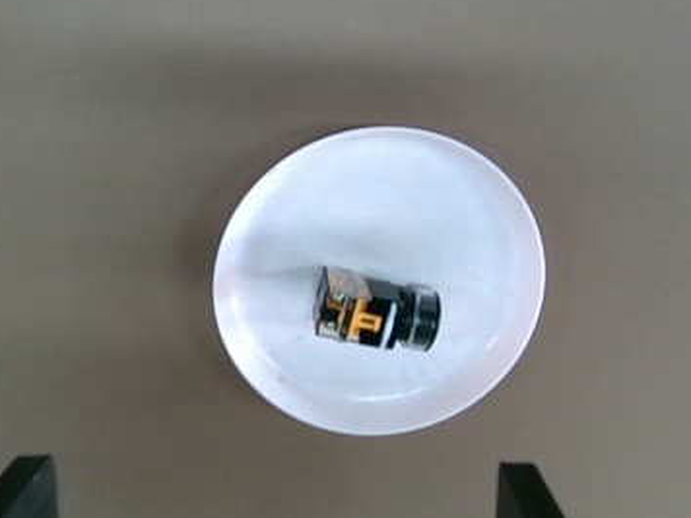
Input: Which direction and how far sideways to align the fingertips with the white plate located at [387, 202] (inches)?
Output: 1.7 in to the right.
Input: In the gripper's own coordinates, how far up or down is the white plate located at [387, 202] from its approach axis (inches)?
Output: 1.3 in up.
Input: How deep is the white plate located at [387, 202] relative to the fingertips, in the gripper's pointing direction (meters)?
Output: About 0.260 m.
